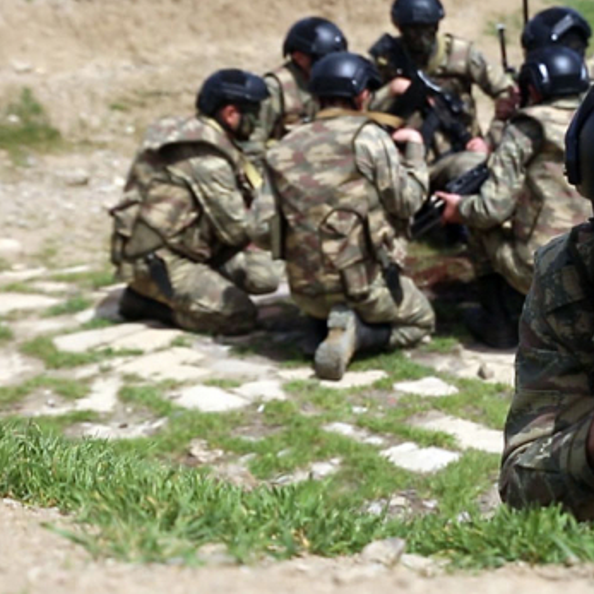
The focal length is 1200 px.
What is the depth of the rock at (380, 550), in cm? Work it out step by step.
Opposite edges: (360, 551), (405, 551)
True size ≈ 11.6 cm
Size in pixels = 405 - 360 = 45 px
Distance = focal length × true size / size in pixels = 1200 × 11.6 / 45 = 309.3 cm
